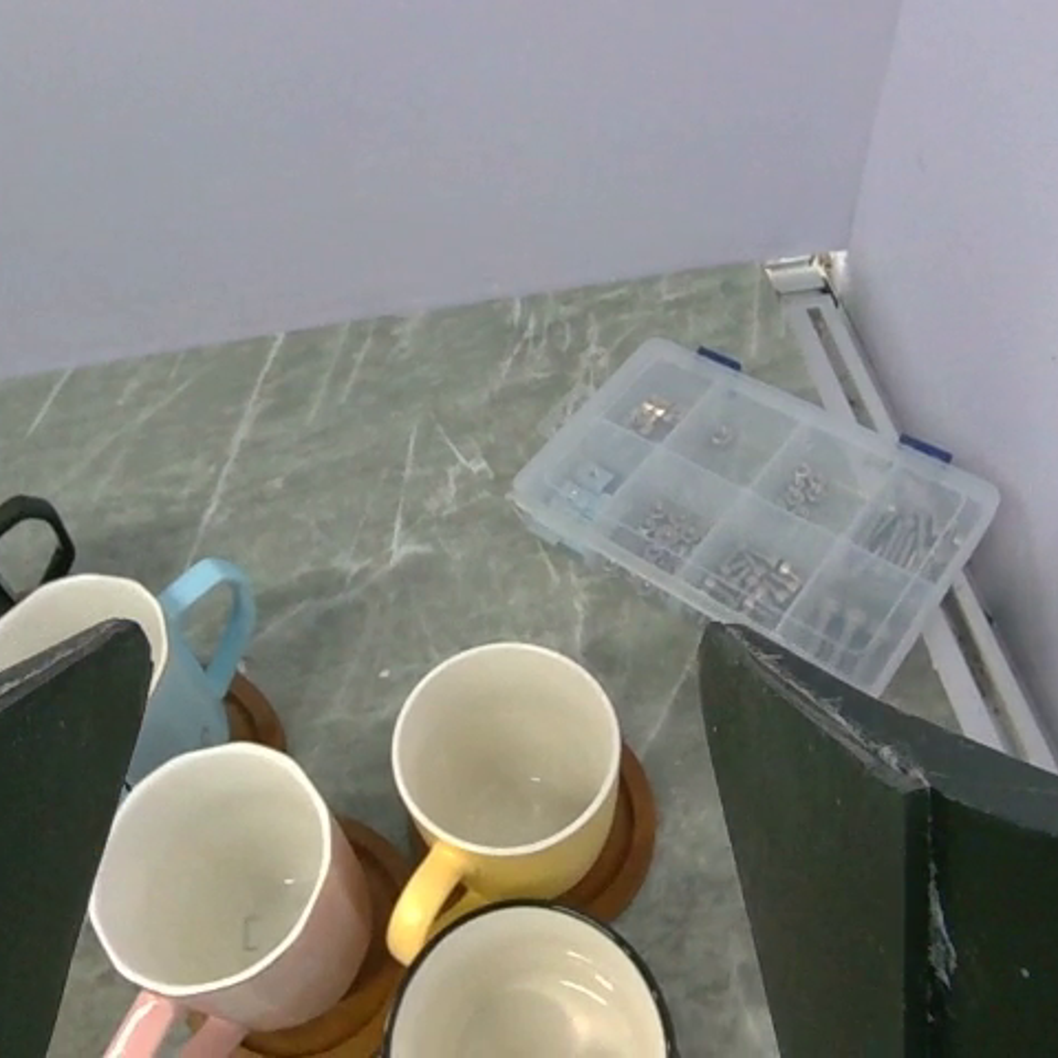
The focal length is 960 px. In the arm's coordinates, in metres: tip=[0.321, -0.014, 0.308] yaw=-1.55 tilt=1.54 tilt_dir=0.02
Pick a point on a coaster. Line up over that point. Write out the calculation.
Coaster: at (245, 704)
Spot straight below the gripper: (533, 981)
Error right in the picture ≈ -0.141 m
Error up in the picture ≈ 0.146 m
Picture right, in the arm's axes = (cos(yaw), sin(yaw)) = (cos(-1.55), sin(-1.55)) = (0.021, -1.000)
Picture up, in the arm's axes = (-sin(yaw), cos(yaw)) = (1.000, 0.021)
Move = error right × picture right + error up × picture up = -0.141 × (0.021, -1.000) + 0.146 × (1.000, 0.021) = (0.143, 0.144) m
New position = tip + move = (0.321, -0.014) + (0.143, 0.144) = (0.464, 0.130) m
Distance to move = √(0.143² + 0.144²) = 0.203 m
Already lined up (within 0.02 m)? 0.203 ≥ 0.02, so no
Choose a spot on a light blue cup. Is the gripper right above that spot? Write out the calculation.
Light blue cup: at (76, 600)
Spot straight below the gripper: (533, 981)
Error right in the picture ≈ -0.182 m
Error up in the picture ≈ 0.144 m
Picture right, in the arm's axes = (cos(yaw), sin(yaw)) = (cos(-1.55), sin(-1.55)) = (0.021, -1.000)
Picture up, in the arm's axes = (-sin(yaw), cos(yaw)) = (1.000, 0.021)
Move = error right × picture right + error up × picture up = -0.182 × (0.021, -1.000) + 0.144 × (1.000, 0.021) = (0.140, 0.185) m
New position = tip + move = (0.321, -0.014) + (0.140, 0.185) = (0.461, 0.171) m
Distance to move = √(0.140² + 0.185²) = 0.232 m
Lined up (within 0.02 m)? 0.232 ≥ 0.02, so no
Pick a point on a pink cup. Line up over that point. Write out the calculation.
Pink cup: at (232, 902)
Spot straight below the gripper: (533, 981)
Error right in the picture ≈ -0.127 m
Error up in the picture ≈ 0.045 m
Picture right, in the arm's axes = (cos(yaw), sin(yaw)) = (cos(-1.55), sin(-1.55)) = (0.021, -1.000)
Picture up, in the arm's axes = (-sin(yaw), cos(yaw)) = (1.000, 0.021)
Move = error right × picture right + error up × picture up = -0.127 × (0.021, -1.000) + 0.045 × (1.000, 0.021) = (0.042, 0.128) m
New position = tip + move = (0.321, -0.014) + (0.042, 0.128) = (0.363, 0.114) m
Distance to move = √(0.042² + 0.128²) = 0.135 m
Already lined up (within 0.02 m)? 0.135 ≥ 0.02, so no
